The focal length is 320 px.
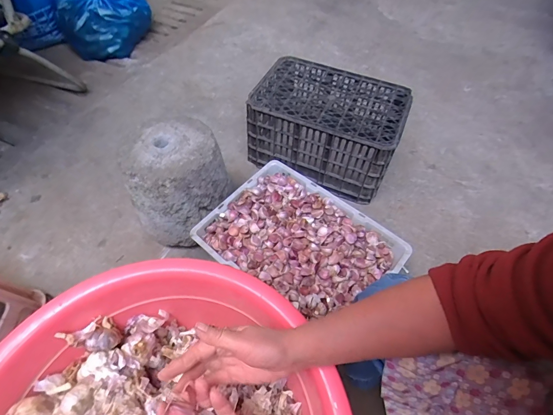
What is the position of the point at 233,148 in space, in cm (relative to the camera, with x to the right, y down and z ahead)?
(-16.7, -22.9, 126.1)

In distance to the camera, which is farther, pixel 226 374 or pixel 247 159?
pixel 247 159

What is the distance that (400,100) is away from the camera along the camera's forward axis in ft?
3.568

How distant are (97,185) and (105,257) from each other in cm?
28.2

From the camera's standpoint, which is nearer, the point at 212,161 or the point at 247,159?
the point at 212,161

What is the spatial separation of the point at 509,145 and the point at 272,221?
46.18 inches

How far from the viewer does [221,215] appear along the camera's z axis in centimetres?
87.5

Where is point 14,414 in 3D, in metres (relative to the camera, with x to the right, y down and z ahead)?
(-0.339, 0.267, 0.420)

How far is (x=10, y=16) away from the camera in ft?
3.593

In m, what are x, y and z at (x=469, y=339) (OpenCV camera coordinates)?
(0.210, 0.143, 0.353)

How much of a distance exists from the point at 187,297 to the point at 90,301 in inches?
5.51

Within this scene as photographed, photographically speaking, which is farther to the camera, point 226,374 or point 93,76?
point 93,76

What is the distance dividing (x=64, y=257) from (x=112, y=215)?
0.181 metres

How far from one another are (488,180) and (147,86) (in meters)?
1.497

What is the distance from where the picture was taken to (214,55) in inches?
64.76

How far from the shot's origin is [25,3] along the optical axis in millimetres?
1505

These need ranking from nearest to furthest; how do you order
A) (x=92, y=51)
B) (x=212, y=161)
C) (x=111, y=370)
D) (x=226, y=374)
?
(x=226, y=374), (x=111, y=370), (x=212, y=161), (x=92, y=51)

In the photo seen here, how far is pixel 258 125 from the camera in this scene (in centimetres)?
105.6

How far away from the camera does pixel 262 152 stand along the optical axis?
1144 millimetres

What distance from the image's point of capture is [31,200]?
1.090 meters

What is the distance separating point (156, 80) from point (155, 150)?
2.694 ft

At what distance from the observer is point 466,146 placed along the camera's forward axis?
138.2 centimetres

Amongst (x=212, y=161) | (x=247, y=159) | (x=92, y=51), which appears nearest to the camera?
(x=212, y=161)
